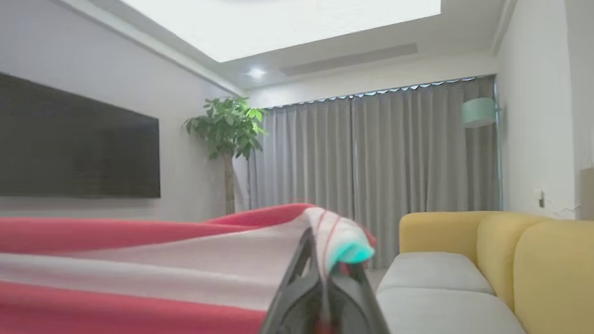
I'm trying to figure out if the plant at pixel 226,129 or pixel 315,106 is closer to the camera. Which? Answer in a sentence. Weighing the plant at pixel 226,129 against pixel 315,106 for camera distance, the nearer is the plant at pixel 226,129.
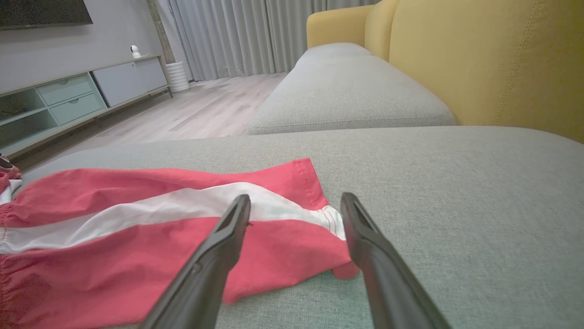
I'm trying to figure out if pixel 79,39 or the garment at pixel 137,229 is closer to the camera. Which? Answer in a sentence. Weighing pixel 79,39 against the garment at pixel 137,229 for camera distance, the nearer is the garment at pixel 137,229.
